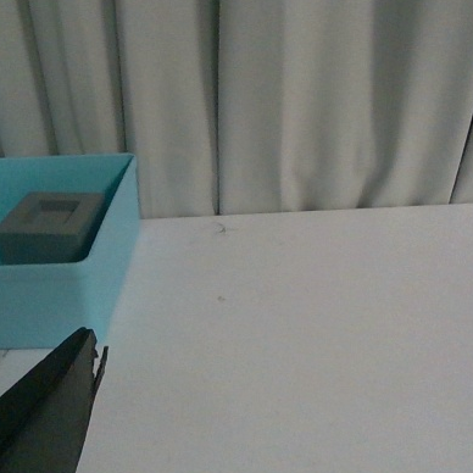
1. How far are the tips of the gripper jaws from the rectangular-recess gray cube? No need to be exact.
435 millimetres
